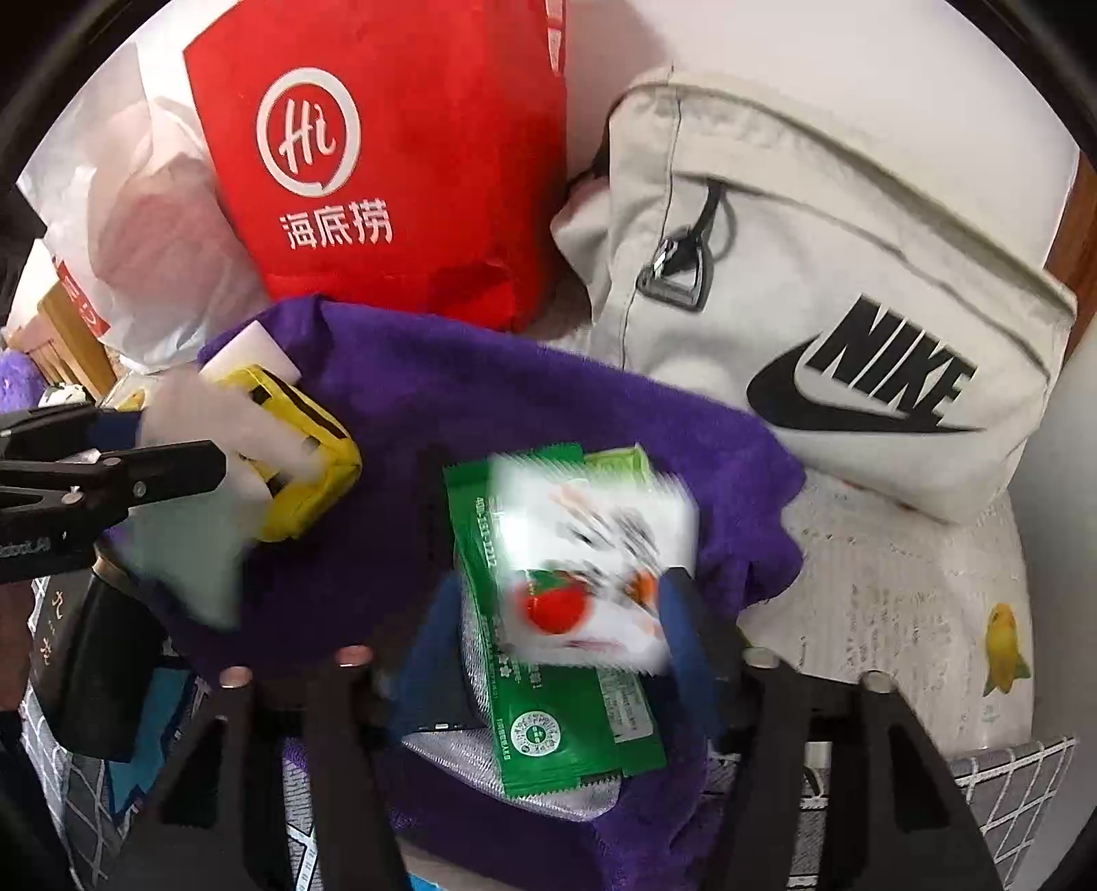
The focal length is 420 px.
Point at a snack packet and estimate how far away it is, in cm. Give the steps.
Pixel: (590, 554)
Edge pixels: (495, 568), (695, 559)
Size in the image = √((695 - 495)² + (568 - 559)²) = 200 px
Actual size ≈ 7.0 cm
Distance = focal length · actual size / size in the image = 420 · 7.0 / 200 = 14.7 cm
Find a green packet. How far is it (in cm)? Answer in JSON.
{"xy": [548, 719], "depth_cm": 12.2}
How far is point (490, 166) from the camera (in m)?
0.161
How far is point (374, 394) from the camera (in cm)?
22.8
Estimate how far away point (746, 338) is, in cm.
16.5
